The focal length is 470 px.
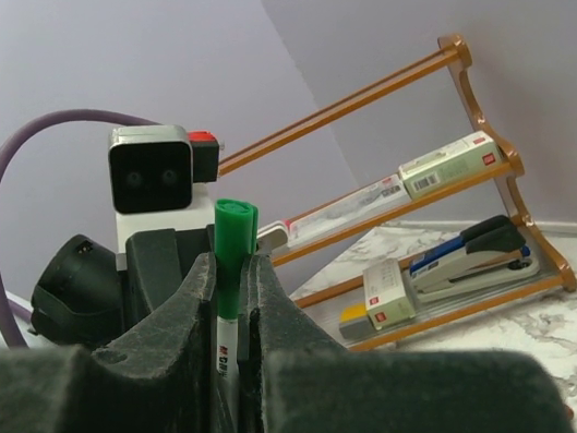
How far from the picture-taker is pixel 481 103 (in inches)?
26.49

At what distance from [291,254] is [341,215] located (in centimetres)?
9.7

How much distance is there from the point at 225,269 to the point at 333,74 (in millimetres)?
796

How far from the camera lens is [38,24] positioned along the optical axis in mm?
712

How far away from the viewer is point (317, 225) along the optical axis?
2.199 feet

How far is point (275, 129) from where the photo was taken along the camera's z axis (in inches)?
36.32

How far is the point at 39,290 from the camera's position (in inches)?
10.93

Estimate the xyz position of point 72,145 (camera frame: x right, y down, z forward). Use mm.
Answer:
(-350, -115, 740)

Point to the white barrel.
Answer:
(227, 360)

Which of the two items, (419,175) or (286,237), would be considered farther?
(286,237)

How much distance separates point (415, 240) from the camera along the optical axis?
0.85 meters

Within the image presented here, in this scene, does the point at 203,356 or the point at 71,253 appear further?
the point at 71,253

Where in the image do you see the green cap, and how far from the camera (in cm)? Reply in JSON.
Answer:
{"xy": [231, 253], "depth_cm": 13.7}

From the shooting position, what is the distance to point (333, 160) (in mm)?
993

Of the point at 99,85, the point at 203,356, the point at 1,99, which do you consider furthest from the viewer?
the point at 99,85

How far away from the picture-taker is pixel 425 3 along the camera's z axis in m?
0.64

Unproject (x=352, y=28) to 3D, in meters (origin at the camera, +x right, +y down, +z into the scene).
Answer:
(0.104, -0.306, 0.770)

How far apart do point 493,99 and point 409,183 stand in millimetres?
189

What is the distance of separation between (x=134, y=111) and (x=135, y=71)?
0.229 feet
